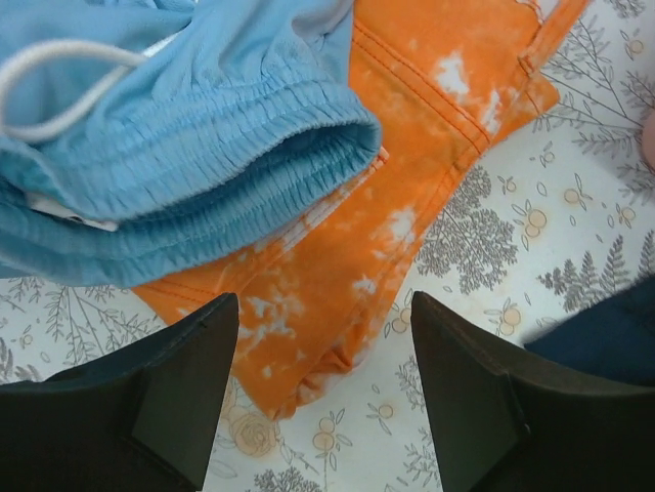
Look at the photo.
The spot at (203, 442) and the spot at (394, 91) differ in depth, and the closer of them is the spot at (203, 442).
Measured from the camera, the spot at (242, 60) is 0.170 m away.
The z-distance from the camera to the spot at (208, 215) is 0.186 m.
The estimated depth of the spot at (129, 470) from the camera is 0.071 m.
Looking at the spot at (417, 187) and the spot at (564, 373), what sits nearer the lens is the spot at (564, 373).
